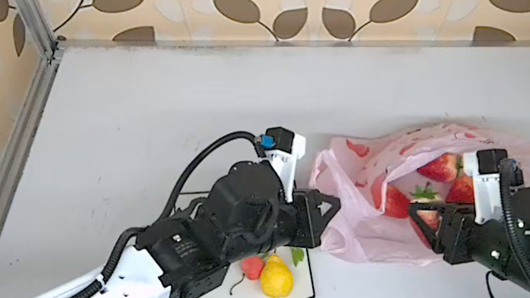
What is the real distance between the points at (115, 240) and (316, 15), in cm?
77.5
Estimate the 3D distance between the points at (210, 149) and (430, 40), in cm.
69.2
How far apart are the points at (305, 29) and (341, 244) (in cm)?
60.4
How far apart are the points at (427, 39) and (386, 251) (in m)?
0.581
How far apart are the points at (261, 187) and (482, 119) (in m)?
0.668
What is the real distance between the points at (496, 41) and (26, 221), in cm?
102.3
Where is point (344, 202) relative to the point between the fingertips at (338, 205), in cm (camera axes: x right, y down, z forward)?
0.9, -0.3, 0.9
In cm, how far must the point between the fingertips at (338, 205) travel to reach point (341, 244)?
5.1
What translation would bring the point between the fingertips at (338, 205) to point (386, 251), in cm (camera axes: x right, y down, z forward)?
7.8, 8.3, 7.7
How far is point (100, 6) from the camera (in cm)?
119.8
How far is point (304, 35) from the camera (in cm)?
125.3
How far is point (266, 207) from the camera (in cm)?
58.9
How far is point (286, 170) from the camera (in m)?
0.695
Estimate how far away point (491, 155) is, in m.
0.690
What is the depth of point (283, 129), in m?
0.705
